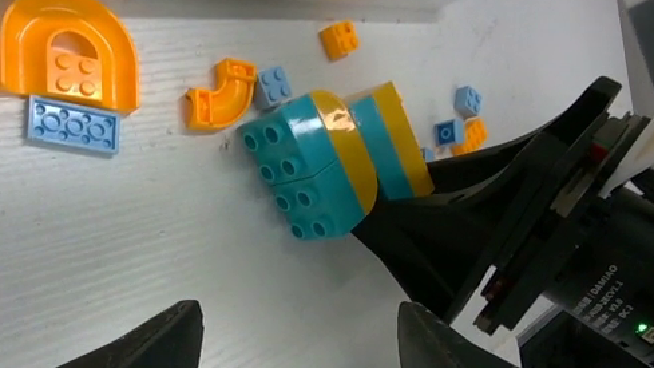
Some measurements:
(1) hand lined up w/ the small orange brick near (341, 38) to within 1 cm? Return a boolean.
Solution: false
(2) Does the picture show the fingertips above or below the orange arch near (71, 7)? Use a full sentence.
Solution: The fingertips appear below the orange arch near (71, 7) in the picture.
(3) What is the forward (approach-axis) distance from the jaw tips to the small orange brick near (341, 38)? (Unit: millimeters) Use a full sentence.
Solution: The small orange brick near (341, 38) lies ahead of the gripper tips, along the gripper axis, by 182 mm.
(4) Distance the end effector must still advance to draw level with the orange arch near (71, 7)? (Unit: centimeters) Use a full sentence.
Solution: The approach depth from the fingertips to the orange arch near (71, 7) is about 10.7 cm.
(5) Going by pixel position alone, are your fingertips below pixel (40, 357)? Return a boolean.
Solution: False.
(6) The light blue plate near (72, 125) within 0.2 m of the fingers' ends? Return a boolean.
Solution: true
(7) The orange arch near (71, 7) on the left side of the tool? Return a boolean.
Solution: true
